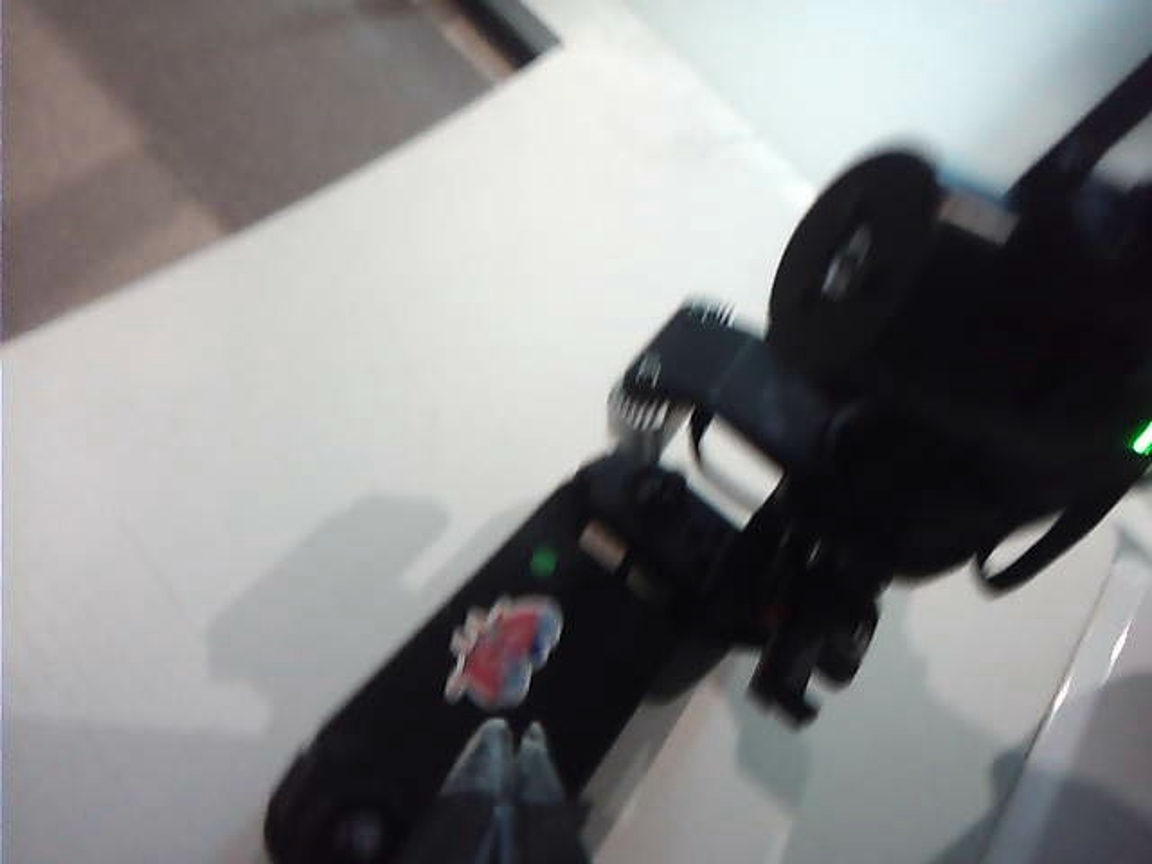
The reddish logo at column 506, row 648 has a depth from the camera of 30.8 centimeters.
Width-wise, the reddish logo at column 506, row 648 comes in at 3.6 centimeters.
